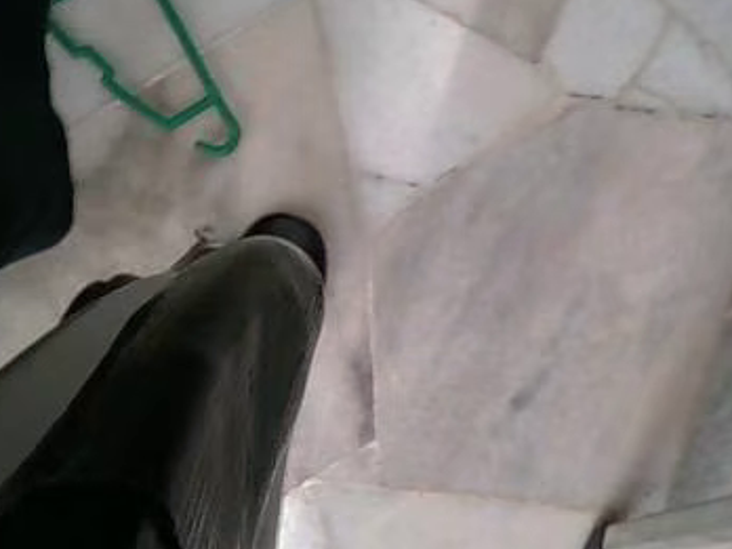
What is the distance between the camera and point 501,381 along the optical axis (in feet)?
2.16

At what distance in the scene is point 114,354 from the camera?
7.3cm

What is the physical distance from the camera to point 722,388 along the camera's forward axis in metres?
0.67

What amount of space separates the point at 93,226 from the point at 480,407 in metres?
0.32

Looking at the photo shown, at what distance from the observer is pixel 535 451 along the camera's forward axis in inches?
26.31

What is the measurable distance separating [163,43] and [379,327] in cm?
25.8

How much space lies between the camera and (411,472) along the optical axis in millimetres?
666

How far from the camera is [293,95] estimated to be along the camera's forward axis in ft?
2.04

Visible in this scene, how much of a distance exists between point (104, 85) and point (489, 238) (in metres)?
0.30

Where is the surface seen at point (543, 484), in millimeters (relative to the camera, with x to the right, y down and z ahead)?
(141, 168, 673)

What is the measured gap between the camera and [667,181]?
645 millimetres

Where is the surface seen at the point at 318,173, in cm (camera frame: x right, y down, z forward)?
(-3.5, -7.4, 63.0)

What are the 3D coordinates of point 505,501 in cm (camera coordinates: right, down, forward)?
(11.1, 18.1, 67.4)

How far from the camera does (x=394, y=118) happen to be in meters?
0.63

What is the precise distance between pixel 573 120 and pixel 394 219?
0.505 ft

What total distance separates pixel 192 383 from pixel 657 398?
65.4 cm

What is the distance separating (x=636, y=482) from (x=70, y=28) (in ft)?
1.80

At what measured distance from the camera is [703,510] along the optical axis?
56.3cm
